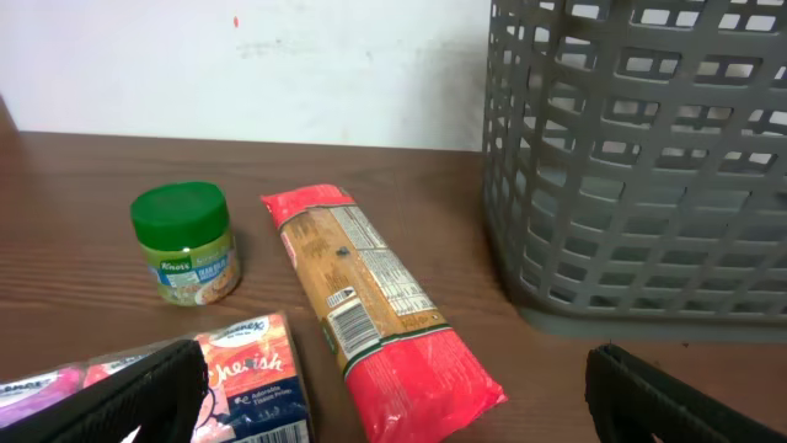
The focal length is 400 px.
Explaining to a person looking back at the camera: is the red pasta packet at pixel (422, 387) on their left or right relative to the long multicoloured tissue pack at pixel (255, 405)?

Left

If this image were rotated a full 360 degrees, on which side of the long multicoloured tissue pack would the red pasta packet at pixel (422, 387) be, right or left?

Right

